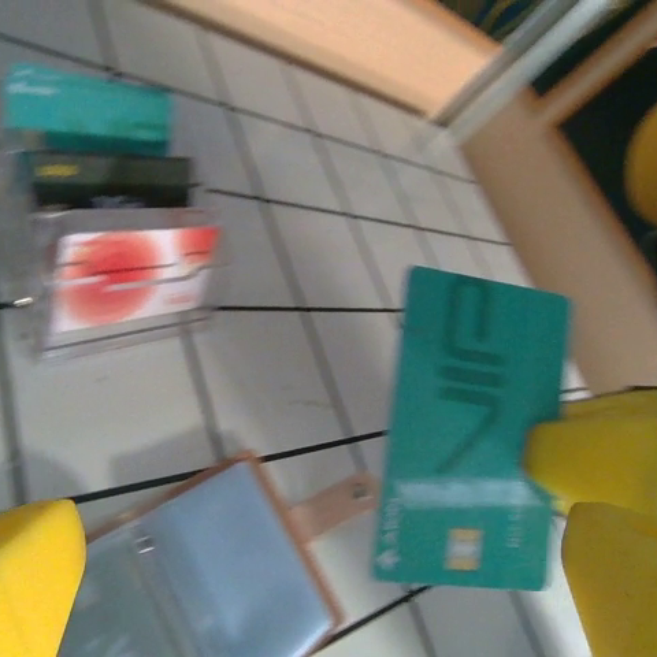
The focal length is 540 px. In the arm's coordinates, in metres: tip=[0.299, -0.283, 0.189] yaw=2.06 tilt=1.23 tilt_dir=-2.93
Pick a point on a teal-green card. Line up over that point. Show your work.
Teal-green card: at (463, 516)
Spot straight below the gripper: (34, 650)
Error right in the image ≈ 0.063 m
Error up in the image ≈ 0.021 m
Image right, in the arm's axes = (cos(yaw), sin(yaw)) = (cos(2.06), sin(2.06)) = (-0.470, 0.883)
Image up, in the arm's axes = (-sin(yaw), cos(yaw)) = (-0.883, -0.470)
Move = error right × image right + error up × image up = 0.063 × (-0.470, 0.883) + 0.021 × (-0.883, -0.470) = (-0.048, 0.046) m
New position = tip + move = (0.299, -0.283) + (-0.048, 0.046) = (0.251, -0.237) m
Length of the move = √((-0.048)² + 0.046²) = 0.066 m
Lined up before the move (within 0.02 m)? 0.066 ≥ 0.02, so no
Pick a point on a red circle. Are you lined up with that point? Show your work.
Red circle: at (119, 259)
Spot straight below the gripper: (34, 650)
Error right in the image ≈ -0.022 m, ignoring height (the point only appears right of the landing spot because of the viewpoint)
Error up in the image ≈ 0.160 m
Image right, in the arm's axes = (cos(yaw), sin(yaw)) = (cos(2.06), sin(2.06)) = (-0.470, 0.883)
Image up, in the arm's axes = (-sin(yaw), cos(yaw)) = (-0.883, -0.470)
Move = error right × image right + error up × image up = -0.022 × (-0.470, 0.883) + 0.160 × (-0.883, -0.470) = (-0.131, -0.095) m
New position = tip + move = (0.299, -0.283) + (-0.131, -0.095) = (0.168, -0.378) m
Length of the move = √((-0.131)² + (-0.095)²) = 0.162 m
Lined up (within 0.02 m)? 0.162 ≥ 0.02, so no
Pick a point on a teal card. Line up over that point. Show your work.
Teal card: at (80, 112)
Spot straight below the gripper: (34, 650)
Error right in the image ≈ -0.066 m, ignoring height (the point only appears right of the landing spot because of the viewpoint)
Error up in the image ≈ 0.220 m
Image right, in the arm's axes = (cos(yaw), sin(yaw)) = (cos(2.06), sin(2.06)) = (-0.470, 0.883)
Image up, in the arm's axes = (-sin(yaw), cos(yaw)) = (-0.883, -0.470)
Move = error right × image right + error up × image up = -0.066 × (-0.470, 0.883) + 0.220 × (-0.883, -0.470) = (-0.163, -0.162) m
New position = tip + move = (0.299, -0.283) + (-0.163, -0.162) = (0.136, -0.445) m
Length of the move = √((-0.163)² + (-0.162)²) = 0.230 m
Lined up before the move (within 0.02 m)? 0.230 ≥ 0.02, so no
